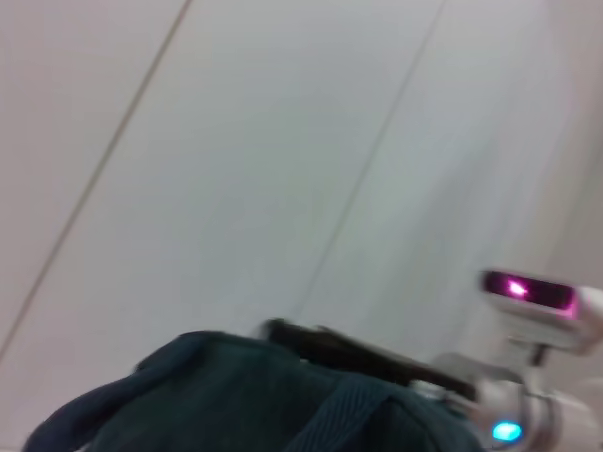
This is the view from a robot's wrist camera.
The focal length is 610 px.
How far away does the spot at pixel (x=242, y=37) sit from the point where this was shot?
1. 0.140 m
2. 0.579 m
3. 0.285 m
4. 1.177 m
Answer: 2. 0.579 m
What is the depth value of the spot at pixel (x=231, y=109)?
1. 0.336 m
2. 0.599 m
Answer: 2. 0.599 m
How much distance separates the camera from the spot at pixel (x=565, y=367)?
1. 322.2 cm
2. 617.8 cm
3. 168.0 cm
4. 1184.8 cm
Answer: 3. 168.0 cm
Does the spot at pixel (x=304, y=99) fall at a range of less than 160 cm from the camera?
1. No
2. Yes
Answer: 2. Yes
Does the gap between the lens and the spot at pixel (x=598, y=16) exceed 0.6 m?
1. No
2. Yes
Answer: 2. Yes
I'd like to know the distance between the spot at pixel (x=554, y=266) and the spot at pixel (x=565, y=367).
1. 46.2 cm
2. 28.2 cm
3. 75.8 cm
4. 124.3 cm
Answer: 2. 28.2 cm
